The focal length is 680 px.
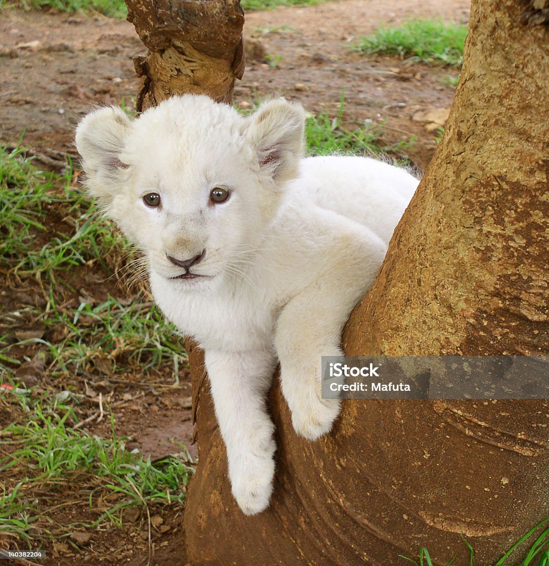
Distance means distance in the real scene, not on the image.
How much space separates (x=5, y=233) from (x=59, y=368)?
4.12 ft

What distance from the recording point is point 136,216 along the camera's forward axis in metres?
2.67

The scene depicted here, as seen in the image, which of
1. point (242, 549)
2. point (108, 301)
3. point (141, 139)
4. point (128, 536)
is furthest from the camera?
point (108, 301)

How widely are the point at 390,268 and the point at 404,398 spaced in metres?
0.44

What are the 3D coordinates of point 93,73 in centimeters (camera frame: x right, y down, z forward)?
(-206, -237, 771)

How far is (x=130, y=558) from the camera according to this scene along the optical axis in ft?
11.8

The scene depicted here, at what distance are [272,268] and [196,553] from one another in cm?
164

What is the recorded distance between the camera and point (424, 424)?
7.45 feet

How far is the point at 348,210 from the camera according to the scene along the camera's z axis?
3.26 metres

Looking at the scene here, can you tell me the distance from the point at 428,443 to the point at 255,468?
85 centimetres

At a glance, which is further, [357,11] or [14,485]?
[357,11]

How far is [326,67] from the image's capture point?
8625 millimetres

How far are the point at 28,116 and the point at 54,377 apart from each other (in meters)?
3.01

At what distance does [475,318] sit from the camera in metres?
2.02

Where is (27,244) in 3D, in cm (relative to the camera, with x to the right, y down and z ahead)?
(-194, -31, 535)

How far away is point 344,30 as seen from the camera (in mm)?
10477

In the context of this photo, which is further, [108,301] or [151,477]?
[108,301]

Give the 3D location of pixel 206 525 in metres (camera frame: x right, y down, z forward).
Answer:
(-0.33, 1.18, 3.32)

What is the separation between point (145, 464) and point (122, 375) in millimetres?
1099

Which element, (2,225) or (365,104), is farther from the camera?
(365,104)

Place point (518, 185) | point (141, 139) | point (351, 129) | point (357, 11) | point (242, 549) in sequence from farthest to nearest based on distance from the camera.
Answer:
point (357, 11) > point (351, 129) > point (242, 549) > point (141, 139) > point (518, 185)

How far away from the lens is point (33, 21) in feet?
31.9

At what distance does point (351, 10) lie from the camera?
11781 mm
